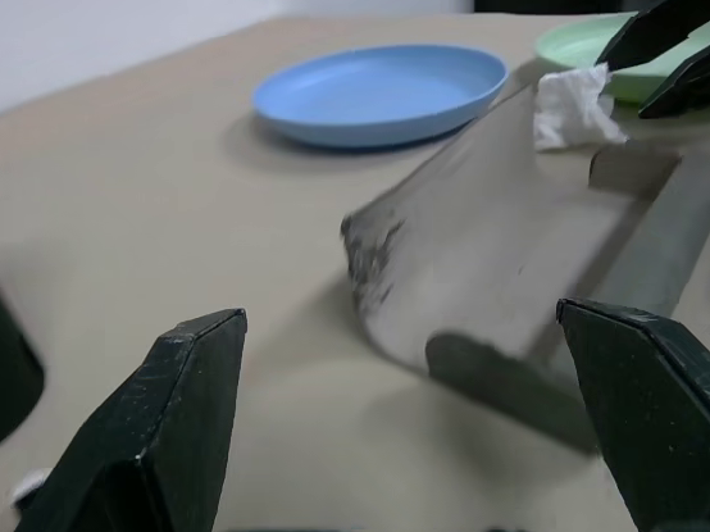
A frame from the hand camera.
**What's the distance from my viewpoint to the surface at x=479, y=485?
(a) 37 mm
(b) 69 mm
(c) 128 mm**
(c)

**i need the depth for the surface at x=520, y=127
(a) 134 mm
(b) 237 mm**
(b)

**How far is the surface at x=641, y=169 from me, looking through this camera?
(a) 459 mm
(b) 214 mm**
(b)

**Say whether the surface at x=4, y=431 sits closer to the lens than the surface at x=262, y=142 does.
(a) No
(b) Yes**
(b)

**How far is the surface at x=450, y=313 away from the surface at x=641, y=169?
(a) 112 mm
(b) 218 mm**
(a)

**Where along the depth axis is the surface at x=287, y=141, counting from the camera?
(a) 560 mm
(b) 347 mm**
(b)

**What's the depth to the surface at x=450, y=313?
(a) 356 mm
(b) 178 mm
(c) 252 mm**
(b)

